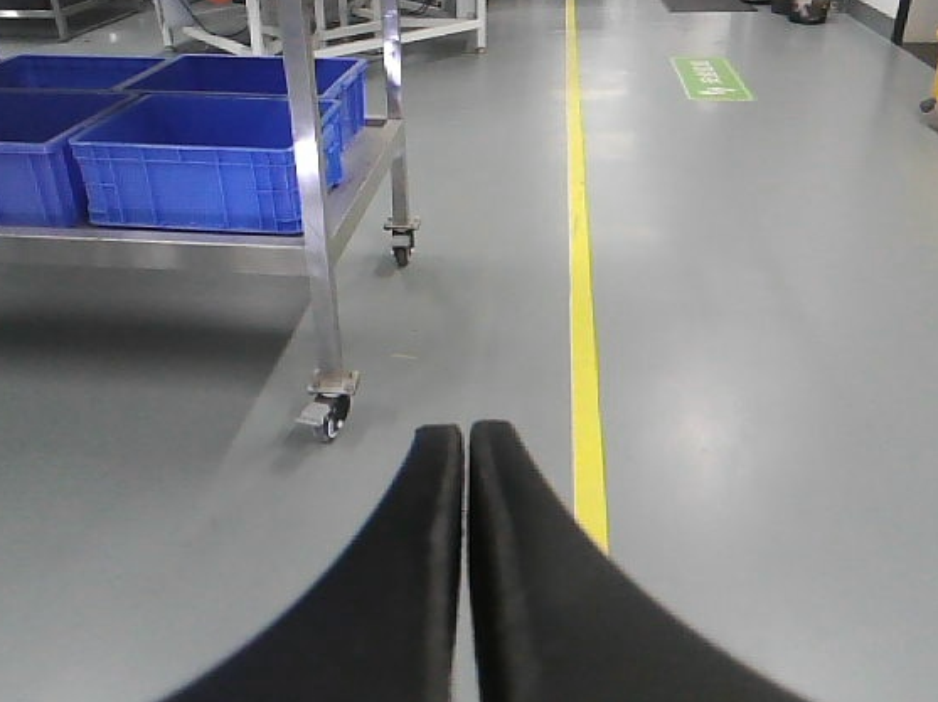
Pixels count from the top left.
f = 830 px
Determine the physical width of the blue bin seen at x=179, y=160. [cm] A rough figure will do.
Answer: I'd say 40 cm.
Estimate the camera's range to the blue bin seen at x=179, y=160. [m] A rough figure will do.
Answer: I'd estimate 1.48 m.
